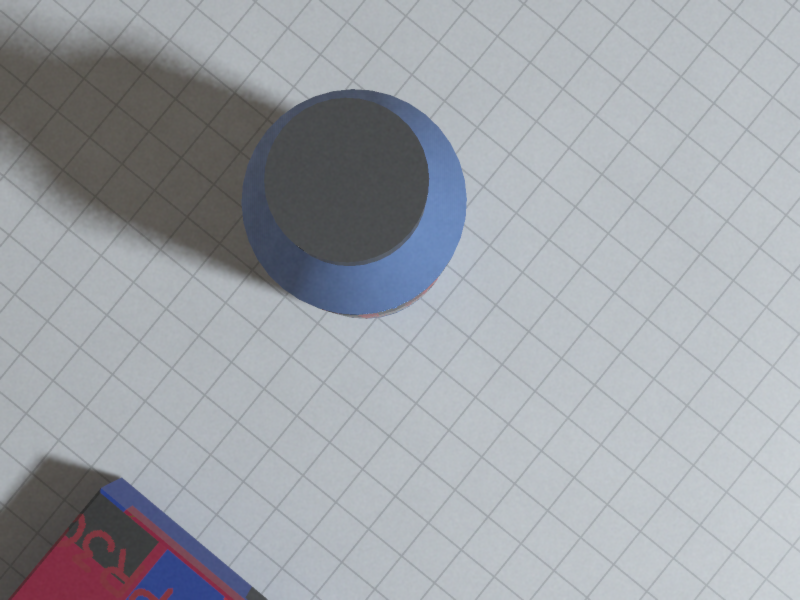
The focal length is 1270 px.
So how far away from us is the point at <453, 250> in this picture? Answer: 27 centimeters
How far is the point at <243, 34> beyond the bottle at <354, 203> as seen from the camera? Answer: 12 centimeters
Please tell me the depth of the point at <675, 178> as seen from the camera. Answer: 35 centimeters
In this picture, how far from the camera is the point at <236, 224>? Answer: 35 centimeters
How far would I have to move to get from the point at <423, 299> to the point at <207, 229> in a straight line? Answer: 6 centimeters
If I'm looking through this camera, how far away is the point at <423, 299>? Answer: 35 centimeters
